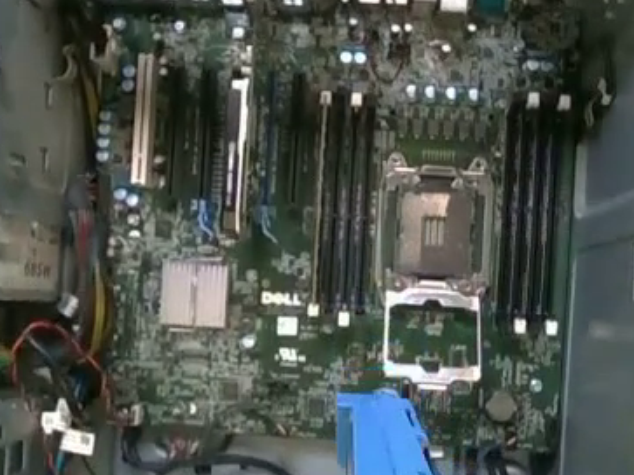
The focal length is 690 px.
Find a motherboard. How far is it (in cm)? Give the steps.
Location: (343, 182)
Opposite edges: (113, 211), (568, 228)
Apparent size = sqrt((568 - 113)^2 + (228 - 211)^2) = 455 px
Real size ≈ 30.7 cm
Depth = focal length * real size / apparent size = 690 * 30.7 / 455 = 46.6 cm
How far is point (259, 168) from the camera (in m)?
0.454
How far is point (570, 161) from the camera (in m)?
0.460
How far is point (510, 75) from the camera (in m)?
0.459
